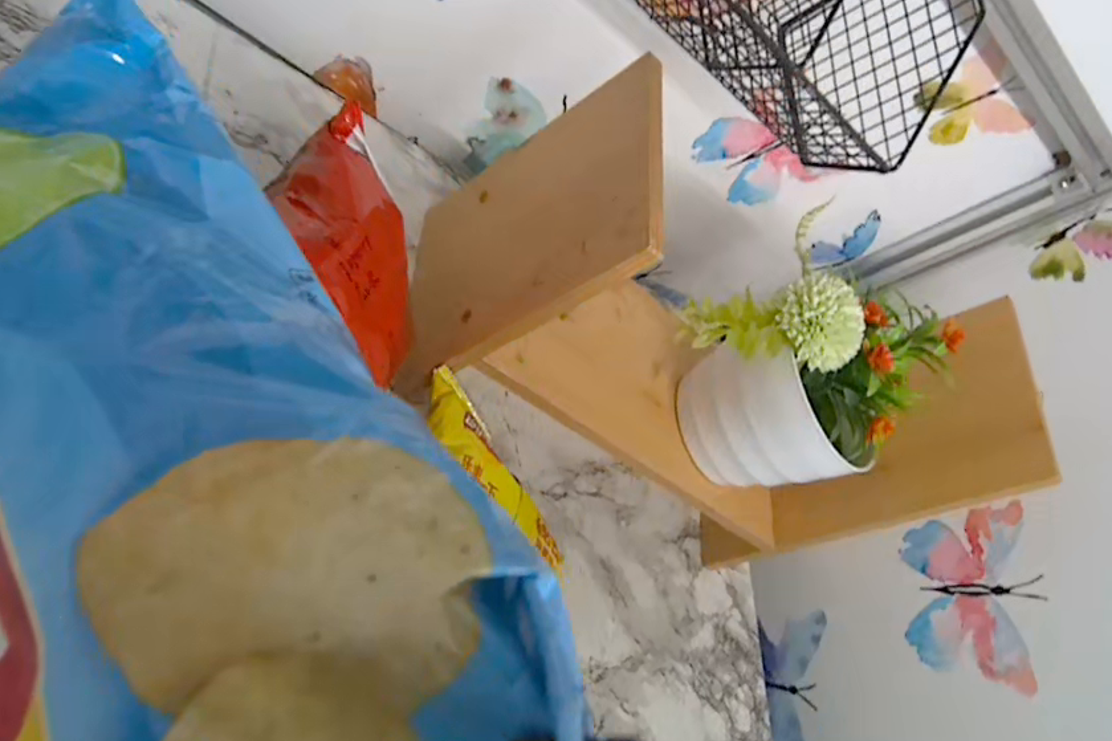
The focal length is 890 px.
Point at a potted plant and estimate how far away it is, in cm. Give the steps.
Position in the image: (794, 400)
Edges: (702, 470), (860, 293)
Apparent size = sqrt((860 - 702)**2 + (470 - 293)**2) = 237 px
Real size ~ 17.8 cm
Distance from the camera = focal length * real size / apparent size = 890 * 17.8 / 237 = 66.8 cm
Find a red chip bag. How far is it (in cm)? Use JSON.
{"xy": [334, 202], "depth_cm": 46.5}
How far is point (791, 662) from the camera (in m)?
0.861
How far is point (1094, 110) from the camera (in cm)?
74.2
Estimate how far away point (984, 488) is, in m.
0.661
